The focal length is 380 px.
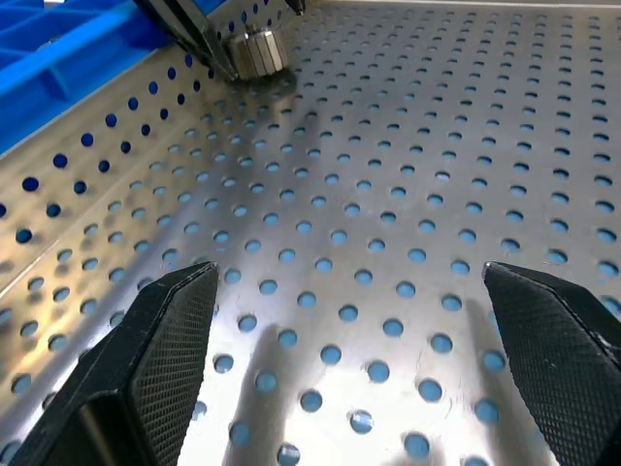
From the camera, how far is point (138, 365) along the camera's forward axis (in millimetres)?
60

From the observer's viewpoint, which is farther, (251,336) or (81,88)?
(81,88)

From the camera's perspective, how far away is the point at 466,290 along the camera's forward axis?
0.126 m

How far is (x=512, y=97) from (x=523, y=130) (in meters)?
0.030

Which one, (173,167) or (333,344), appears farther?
(173,167)

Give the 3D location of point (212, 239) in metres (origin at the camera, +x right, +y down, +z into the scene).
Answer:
(-0.036, 0.002, 0.154)

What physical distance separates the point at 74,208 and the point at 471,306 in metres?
0.163

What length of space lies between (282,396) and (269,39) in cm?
18.5

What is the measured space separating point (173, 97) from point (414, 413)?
0.609 feet

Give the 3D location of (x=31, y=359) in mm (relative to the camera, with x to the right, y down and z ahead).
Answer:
(-91, 42, 128)

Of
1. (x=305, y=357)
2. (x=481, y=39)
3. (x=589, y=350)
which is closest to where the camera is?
(x=589, y=350)

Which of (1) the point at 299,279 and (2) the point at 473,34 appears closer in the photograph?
(1) the point at 299,279

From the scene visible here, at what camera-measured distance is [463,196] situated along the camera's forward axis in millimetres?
154

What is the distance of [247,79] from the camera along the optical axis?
22.5 cm

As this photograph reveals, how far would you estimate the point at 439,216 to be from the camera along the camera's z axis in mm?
148

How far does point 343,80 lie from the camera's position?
22.5cm

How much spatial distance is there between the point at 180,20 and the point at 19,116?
85 millimetres

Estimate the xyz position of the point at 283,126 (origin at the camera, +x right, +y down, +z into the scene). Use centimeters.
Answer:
(-1.0, -5.6, 20.0)

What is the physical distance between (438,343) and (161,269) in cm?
10.3

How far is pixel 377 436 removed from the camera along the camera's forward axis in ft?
0.332

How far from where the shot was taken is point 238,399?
0.364ft

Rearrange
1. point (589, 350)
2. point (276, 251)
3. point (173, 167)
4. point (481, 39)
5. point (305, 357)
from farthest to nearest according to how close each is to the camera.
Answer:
point (481, 39)
point (173, 167)
point (276, 251)
point (305, 357)
point (589, 350)

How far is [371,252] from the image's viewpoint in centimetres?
14.0
